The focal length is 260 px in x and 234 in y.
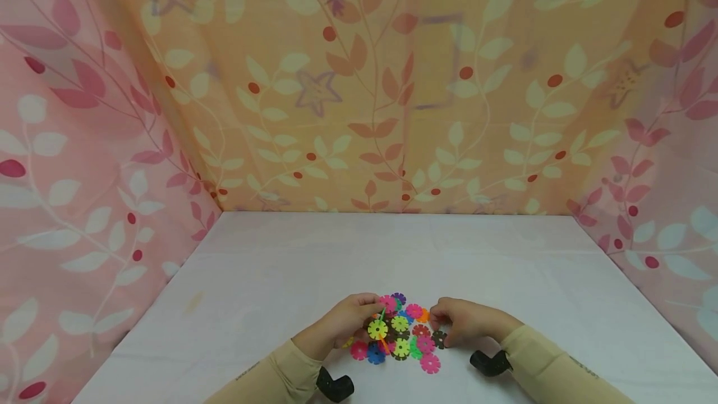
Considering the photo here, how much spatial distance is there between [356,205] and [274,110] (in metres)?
0.347

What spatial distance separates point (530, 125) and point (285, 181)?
60.6 centimetres

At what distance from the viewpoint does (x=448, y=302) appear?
1.583ft

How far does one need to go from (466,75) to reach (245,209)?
2.285 feet

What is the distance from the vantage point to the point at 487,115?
547mm

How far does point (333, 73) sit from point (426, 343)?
58.6cm

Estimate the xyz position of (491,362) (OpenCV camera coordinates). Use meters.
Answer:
(0.197, 0.268, 0.395)

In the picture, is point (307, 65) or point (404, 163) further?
point (404, 163)

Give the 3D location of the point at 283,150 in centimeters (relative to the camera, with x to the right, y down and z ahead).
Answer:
(-19.0, -14.2, 64.8)

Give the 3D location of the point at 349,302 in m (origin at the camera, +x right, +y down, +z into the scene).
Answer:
(-0.018, 0.184, 0.433)

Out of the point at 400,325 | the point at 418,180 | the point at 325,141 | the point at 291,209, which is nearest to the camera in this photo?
the point at 400,325

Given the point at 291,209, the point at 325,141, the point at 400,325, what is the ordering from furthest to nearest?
the point at 291,209, the point at 325,141, the point at 400,325

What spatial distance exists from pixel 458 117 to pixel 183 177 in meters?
0.647

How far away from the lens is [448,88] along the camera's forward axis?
20.84 inches

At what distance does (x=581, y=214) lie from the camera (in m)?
0.697

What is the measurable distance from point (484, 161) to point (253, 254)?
2.029 ft

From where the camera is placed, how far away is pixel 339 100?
1.813ft

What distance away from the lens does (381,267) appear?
1.969 ft

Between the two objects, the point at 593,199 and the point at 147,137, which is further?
the point at 593,199

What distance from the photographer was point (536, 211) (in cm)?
73.4

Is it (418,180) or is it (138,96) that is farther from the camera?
(418,180)

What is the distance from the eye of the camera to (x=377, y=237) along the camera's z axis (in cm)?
68.8

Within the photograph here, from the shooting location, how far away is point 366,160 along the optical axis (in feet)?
2.115
